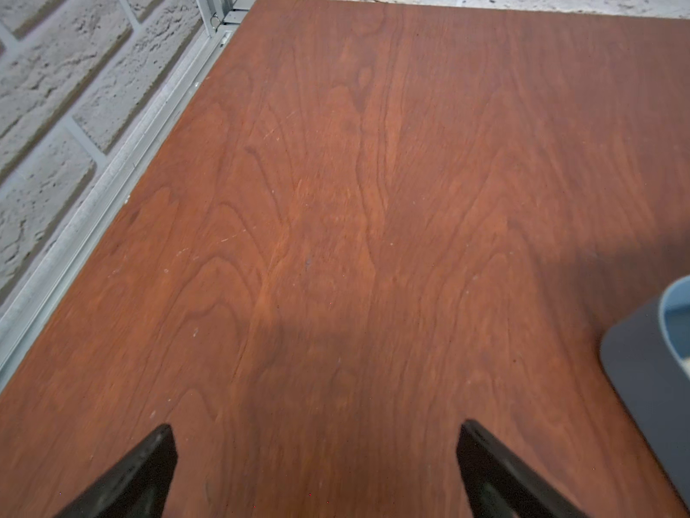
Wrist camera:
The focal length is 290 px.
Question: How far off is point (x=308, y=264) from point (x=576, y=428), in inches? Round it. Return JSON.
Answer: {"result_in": 6}

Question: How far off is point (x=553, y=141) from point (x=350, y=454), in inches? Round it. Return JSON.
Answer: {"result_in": 10}

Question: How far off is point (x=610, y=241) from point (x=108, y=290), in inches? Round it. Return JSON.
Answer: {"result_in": 12}

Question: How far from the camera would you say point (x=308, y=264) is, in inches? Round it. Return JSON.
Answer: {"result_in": 7}

